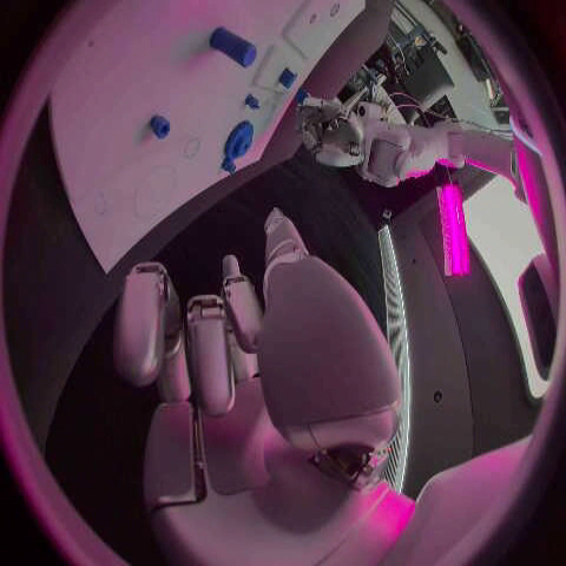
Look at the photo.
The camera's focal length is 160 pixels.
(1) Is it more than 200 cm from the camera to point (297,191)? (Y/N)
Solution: N.
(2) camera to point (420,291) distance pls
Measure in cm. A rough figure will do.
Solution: ~136 cm.
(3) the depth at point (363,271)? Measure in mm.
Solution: ~1707 mm.
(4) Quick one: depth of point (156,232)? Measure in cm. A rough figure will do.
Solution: ~21 cm.
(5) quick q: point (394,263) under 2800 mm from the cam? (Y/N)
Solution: Y.
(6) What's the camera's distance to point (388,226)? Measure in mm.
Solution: ~2458 mm.
